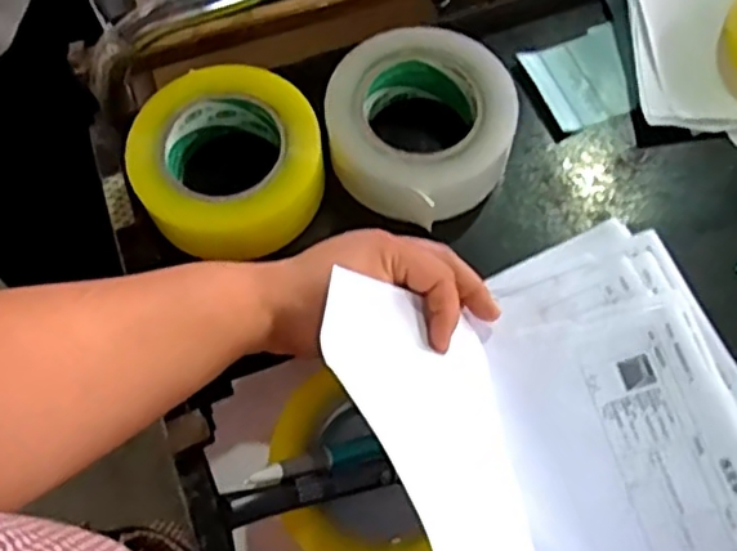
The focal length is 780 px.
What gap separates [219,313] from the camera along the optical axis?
400mm

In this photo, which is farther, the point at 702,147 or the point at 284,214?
the point at 702,147

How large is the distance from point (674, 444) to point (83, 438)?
0.324 m

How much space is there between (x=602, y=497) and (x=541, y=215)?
0.619 ft

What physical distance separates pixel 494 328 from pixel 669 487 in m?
0.137

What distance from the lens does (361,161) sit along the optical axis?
20.08 inches

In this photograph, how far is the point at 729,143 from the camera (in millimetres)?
557

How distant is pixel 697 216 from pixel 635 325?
101mm

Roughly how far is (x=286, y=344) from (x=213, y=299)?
0.055 metres

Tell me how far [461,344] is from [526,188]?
0.131m

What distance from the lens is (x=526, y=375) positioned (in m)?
0.488

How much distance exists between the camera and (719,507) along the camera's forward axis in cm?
43.4

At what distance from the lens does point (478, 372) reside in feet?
1.559

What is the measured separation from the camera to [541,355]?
0.489m

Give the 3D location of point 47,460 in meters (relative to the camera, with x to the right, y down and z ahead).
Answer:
(-0.144, 0.083, 0.350)

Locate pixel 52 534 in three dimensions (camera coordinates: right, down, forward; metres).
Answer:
(-0.099, 0.081, 0.244)

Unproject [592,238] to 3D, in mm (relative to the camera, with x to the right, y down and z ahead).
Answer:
(150, -25, 522)

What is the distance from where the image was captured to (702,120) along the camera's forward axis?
550 mm

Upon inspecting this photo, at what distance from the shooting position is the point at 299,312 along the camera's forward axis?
1.404 feet

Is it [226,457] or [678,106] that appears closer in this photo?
[226,457]
